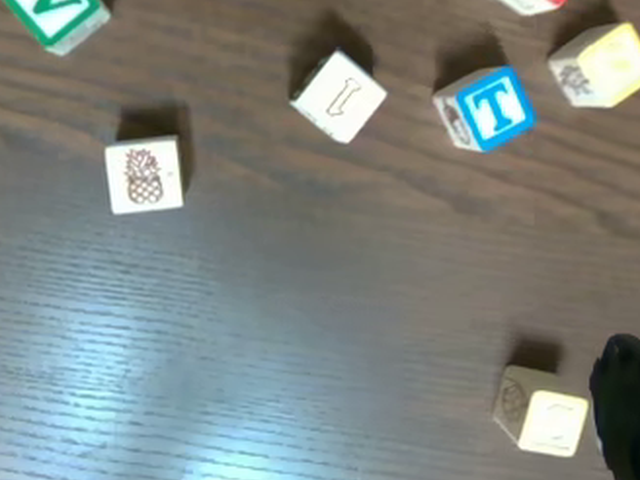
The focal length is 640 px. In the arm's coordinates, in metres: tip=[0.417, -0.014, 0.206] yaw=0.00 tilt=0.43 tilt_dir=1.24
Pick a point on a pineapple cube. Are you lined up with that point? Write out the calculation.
Pineapple cube: at (143, 174)
Going straight down, the gripper lands at: (216, 199)
Error right in the picture: about -0.033 m
Error up in the picture: about 0.015 m
Picture right, in the arm's axes = (cos(yaw), sin(yaw)) = (cos(0.00), sin(0.00)) = (1.000, 0.000)
Picture up, in the arm's axes = (-sin(yaw), cos(yaw)) = (0.000, 1.000)
Move = error right * picture right + error up * picture up = -0.033 * (1.000, 0.000) + 0.015 * (0.000, 1.000) = (-0.033, 0.015) m
Target = tip + move = (0.417, -0.014) + (-0.033, 0.015) = (0.384, 0.001) m
Length of the move = sqrt((-0.033)^2 + 0.015^2) = 0.036 m
Lined up (within 0.02 m)? 0.036 >= 0.02, so no
